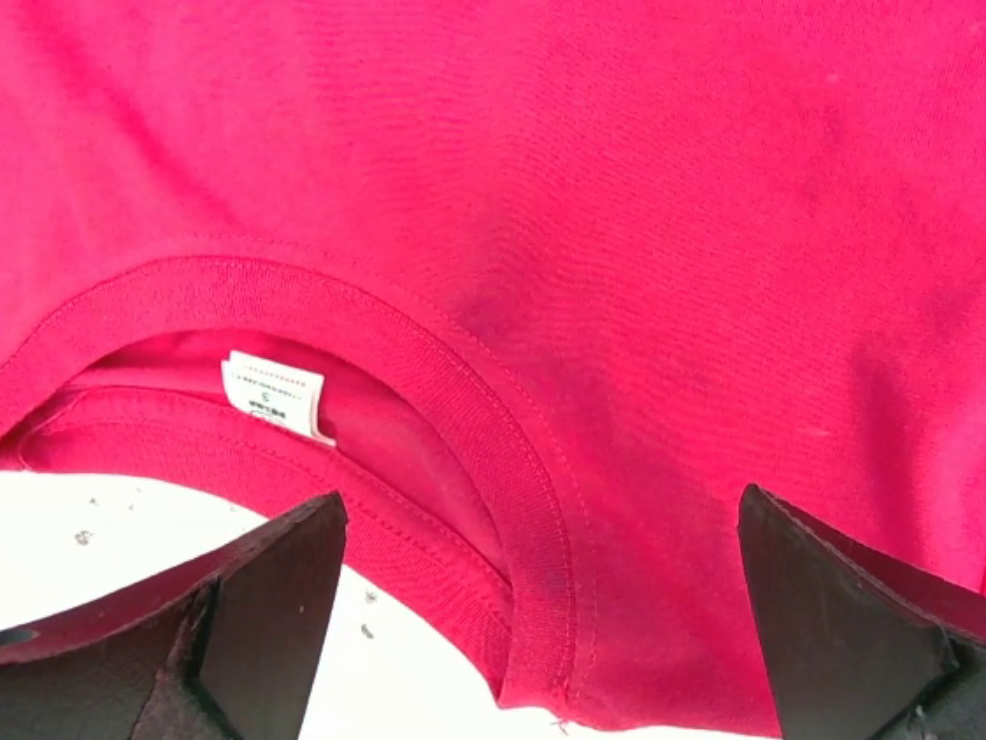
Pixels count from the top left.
For a viewer looking at a mirror reflection of this photo, which item sits on the left-hand side, the collar rib seen at (534,526) or the white label seen at (278,395)?

The collar rib.

Scanning the image like a line of Arabic text, which would you come to first, the collar rib seen at (534,526) or the white label seen at (278,395)?

The collar rib.

Picture a shutter sliding down over the image from the top. Which gets covered first: the white label seen at (278,395) or the collar rib seen at (534,526)?

The white label.

